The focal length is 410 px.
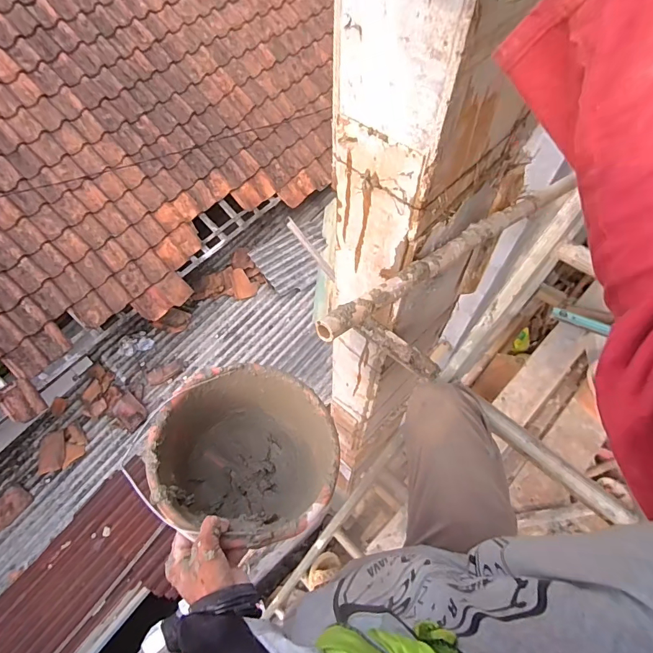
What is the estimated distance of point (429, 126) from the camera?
0.515 metres

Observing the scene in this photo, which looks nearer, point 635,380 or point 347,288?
point 635,380

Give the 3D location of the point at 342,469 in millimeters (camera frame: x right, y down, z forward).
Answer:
(86, 858, 2435)

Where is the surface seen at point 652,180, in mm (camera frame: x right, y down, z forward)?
(200, -90, 266)

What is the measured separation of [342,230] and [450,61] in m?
0.387

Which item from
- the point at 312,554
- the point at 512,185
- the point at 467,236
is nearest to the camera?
the point at 467,236

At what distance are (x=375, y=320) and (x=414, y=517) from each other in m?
0.417

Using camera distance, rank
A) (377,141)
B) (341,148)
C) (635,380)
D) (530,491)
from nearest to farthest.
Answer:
(635,380), (377,141), (341,148), (530,491)

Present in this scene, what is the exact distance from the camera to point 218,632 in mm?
185

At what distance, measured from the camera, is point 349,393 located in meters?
1.415

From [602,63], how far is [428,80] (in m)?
0.255

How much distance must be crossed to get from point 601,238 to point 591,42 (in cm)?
12.6

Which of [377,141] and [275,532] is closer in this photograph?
[275,532]

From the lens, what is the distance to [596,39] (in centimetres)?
25.9

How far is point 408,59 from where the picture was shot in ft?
1.570

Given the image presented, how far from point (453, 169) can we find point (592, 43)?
366 millimetres

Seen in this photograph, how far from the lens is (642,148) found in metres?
0.262

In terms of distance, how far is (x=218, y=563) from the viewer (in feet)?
1.439

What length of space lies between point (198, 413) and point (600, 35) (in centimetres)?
64.7

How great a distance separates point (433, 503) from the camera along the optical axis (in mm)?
640

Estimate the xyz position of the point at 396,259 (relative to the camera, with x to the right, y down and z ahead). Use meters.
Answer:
(0.123, -0.120, 0.744)

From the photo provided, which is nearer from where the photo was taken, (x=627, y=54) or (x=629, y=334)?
(x=627, y=54)

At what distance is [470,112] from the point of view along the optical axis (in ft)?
1.800
